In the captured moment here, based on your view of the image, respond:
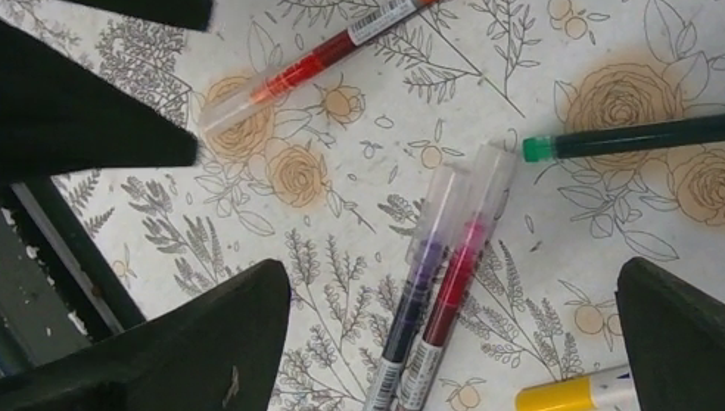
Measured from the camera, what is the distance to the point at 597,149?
0.22 meters

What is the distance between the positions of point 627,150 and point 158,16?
0.17m

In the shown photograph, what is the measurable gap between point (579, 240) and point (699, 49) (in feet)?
0.27

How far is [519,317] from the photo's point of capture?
0.25m

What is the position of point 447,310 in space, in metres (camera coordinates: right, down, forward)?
(0.034, 0.042, 0.253)

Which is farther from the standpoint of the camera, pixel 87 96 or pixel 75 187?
pixel 75 187

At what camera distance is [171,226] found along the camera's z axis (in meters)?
0.33

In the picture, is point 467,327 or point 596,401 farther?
point 467,327

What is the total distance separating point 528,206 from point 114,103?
147 millimetres

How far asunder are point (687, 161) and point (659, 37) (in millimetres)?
46

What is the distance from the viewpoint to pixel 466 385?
0.853ft

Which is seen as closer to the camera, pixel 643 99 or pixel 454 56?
pixel 643 99

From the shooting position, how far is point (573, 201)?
0.23m

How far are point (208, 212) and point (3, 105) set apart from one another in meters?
0.15

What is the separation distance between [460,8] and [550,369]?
0.484 feet

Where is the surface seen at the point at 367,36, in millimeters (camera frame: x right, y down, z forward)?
(3, -70, 263)

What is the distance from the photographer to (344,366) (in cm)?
28.6

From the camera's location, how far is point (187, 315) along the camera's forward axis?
11.1cm

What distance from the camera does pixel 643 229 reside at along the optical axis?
0.22m

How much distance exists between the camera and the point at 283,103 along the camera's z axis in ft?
0.96

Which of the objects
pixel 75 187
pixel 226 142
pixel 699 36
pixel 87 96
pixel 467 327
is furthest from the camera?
pixel 75 187

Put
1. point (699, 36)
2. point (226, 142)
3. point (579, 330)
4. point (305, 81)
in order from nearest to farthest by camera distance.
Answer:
1. point (699, 36)
2. point (579, 330)
3. point (305, 81)
4. point (226, 142)

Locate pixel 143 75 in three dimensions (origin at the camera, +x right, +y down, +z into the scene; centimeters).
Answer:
(-10.5, -6.3, 32.8)
